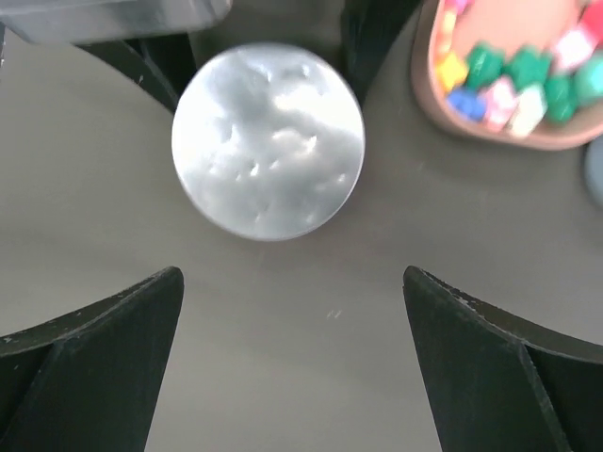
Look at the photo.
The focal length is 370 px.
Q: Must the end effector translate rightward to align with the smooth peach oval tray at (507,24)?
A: Yes
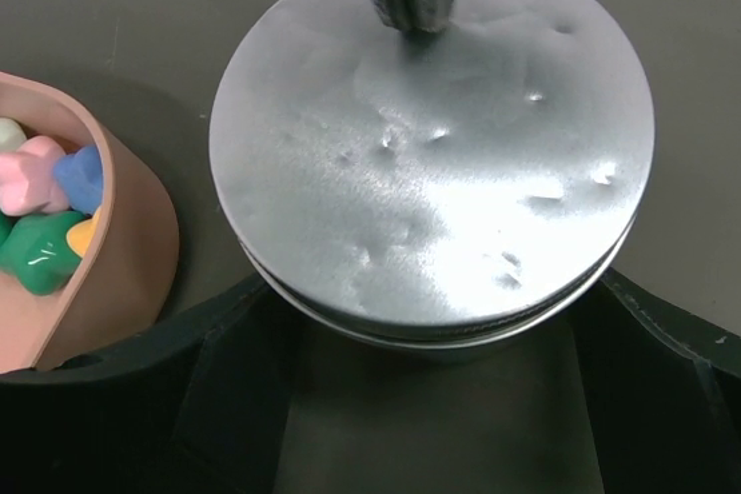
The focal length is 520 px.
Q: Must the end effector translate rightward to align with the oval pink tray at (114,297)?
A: No
